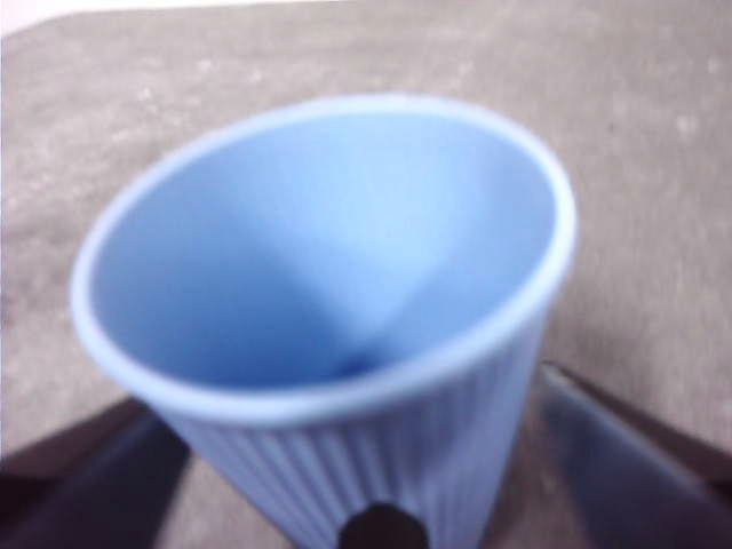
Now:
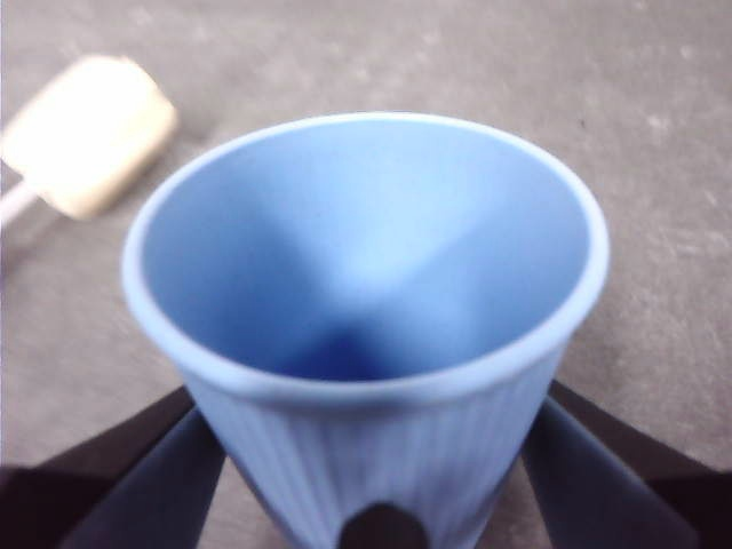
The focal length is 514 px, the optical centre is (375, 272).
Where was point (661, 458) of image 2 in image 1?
on the gripper
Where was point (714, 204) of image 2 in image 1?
out of view
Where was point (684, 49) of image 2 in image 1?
[711, 64]
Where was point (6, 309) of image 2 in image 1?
hidden
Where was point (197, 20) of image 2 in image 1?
[253, 65]
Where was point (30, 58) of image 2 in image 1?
[107, 101]
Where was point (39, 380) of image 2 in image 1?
hidden
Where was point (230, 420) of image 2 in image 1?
on the gripper
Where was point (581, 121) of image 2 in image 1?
[609, 126]
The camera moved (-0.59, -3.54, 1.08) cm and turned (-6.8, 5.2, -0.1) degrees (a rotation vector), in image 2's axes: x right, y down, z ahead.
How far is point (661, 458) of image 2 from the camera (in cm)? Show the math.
Match in image 1: it moves with the camera, so can't triangulate
Estimated depth ≈ 8.6 cm
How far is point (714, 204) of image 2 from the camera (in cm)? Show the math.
Match in image 1: out of view, so can't triangulate
Estimated depth ≈ 23.6 cm
